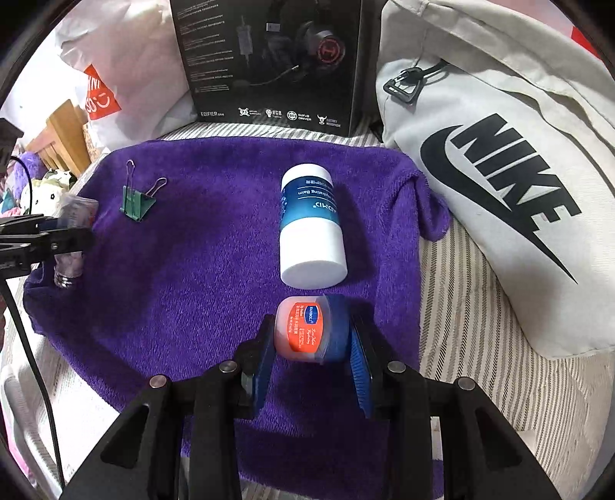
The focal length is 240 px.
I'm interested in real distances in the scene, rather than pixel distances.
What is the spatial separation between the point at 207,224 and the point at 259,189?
0.050m

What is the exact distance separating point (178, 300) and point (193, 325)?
2.2 cm

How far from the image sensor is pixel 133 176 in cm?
19.2

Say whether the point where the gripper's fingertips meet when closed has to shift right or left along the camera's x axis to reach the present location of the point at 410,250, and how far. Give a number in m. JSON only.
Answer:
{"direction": "right", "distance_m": 0.051}

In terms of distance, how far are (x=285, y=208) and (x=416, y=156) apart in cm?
11.7

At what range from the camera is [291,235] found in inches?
4.78

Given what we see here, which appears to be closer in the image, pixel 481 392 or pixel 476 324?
pixel 481 392

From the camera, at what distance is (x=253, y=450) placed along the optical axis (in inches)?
3.68

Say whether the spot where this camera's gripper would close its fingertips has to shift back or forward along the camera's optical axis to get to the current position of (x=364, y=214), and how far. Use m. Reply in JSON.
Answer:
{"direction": "forward", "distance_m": 0.032}

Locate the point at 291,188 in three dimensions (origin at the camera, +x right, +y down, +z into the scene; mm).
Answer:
(-13, -45, 138)

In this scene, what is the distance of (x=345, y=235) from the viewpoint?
0.156 metres

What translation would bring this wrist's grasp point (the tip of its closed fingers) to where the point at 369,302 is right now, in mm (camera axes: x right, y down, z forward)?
(32, -13, 5)

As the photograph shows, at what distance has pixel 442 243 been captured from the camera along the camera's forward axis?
16.3 centimetres

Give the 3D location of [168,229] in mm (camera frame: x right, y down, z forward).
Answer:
(-116, -26, 164)

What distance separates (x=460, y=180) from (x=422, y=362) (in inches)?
4.89

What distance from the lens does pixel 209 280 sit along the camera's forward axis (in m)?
0.143

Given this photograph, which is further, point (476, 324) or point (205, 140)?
point (205, 140)

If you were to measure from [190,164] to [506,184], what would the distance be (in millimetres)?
252

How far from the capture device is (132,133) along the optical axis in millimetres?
218

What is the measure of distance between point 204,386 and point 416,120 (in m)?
0.213

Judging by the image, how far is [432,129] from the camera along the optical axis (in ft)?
0.459

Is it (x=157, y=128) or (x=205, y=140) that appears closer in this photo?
(x=205, y=140)

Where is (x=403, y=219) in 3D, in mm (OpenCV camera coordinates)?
(54, -25, 131)

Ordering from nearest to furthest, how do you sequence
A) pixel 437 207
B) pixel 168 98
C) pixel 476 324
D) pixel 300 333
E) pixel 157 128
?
pixel 300 333 → pixel 476 324 → pixel 437 207 → pixel 168 98 → pixel 157 128

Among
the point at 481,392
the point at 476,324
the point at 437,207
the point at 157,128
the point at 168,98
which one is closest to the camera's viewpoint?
the point at 481,392

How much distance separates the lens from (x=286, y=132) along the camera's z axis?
0.236m

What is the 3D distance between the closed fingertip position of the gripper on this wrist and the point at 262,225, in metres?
0.079
